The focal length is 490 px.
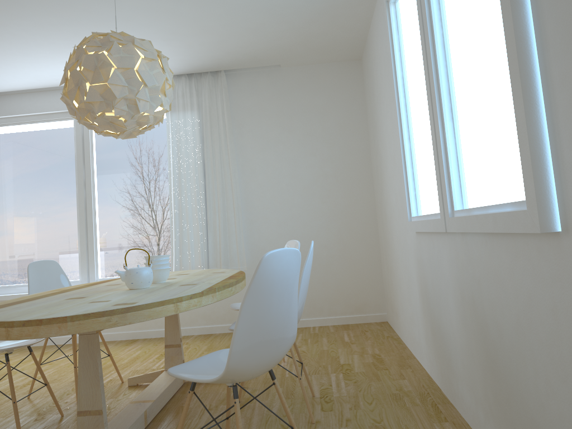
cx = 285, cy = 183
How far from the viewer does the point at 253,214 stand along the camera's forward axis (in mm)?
5124

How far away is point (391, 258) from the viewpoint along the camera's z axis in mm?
4269

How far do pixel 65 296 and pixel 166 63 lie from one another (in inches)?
56.5

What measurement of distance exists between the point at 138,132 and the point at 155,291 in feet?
3.39

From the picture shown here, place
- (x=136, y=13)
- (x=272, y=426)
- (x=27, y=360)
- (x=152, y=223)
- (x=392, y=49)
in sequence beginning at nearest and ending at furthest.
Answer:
1. (x=272, y=426)
2. (x=392, y=49)
3. (x=136, y=13)
4. (x=27, y=360)
5. (x=152, y=223)

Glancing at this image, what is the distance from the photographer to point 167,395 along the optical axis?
9.70 feet

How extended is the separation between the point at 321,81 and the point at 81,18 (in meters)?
2.42

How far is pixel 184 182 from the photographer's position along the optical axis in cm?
511

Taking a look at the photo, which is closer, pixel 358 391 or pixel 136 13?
pixel 358 391

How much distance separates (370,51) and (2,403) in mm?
3937

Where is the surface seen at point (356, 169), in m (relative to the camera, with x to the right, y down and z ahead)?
(0.73, -0.14, 5.10)

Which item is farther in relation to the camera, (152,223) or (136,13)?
(152,223)

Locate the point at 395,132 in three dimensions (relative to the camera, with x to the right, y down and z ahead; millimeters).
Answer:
(789, -368, 3555)

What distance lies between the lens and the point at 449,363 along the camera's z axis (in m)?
2.56

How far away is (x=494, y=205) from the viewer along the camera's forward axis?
166 centimetres

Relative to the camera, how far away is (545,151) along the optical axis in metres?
1.31

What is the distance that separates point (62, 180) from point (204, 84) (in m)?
1.87

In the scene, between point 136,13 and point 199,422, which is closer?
point 199,422

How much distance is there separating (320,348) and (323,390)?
1.07m

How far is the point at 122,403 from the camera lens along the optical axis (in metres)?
3.03

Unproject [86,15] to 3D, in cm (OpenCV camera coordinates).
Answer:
(-151, -126, 374)

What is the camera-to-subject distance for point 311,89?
521 centimetres

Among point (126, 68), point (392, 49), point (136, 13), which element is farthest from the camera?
point (136, 13)
